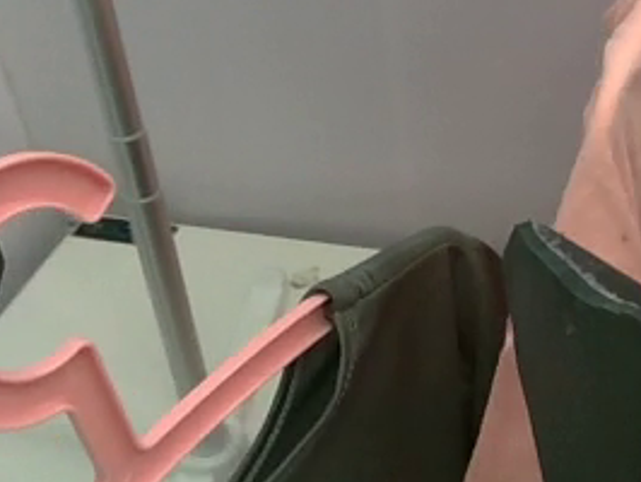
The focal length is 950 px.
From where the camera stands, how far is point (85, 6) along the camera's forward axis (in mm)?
466

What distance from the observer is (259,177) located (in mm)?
884

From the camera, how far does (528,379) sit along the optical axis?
14.4 cm

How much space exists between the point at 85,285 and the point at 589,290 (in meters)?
0.821

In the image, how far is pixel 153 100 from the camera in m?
0.859

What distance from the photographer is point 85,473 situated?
2.376 feet

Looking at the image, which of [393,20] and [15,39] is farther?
[15,39]

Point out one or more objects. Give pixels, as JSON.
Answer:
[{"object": "hanger", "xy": [131, 463]}]

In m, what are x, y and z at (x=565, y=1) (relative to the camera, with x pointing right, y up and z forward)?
(0.179, 0.175, 0.681)

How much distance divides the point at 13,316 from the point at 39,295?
33 millimetres

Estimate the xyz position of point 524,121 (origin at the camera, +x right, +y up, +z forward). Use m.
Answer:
(0.163, 0.097, 0.759)

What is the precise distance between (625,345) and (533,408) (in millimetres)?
40

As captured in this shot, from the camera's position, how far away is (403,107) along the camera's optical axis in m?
0.784

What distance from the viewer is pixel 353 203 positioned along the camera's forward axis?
869 millimetres

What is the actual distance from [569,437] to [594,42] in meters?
0.621

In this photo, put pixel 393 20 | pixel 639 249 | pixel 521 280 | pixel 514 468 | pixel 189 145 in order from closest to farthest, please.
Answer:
pixel 521 280 → pixel 639 249 → pixel 514 468 → pixel 393 20 → pixel 189 145

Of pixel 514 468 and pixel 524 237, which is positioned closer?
pixel 524 237

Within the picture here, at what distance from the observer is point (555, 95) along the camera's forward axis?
0.735 m
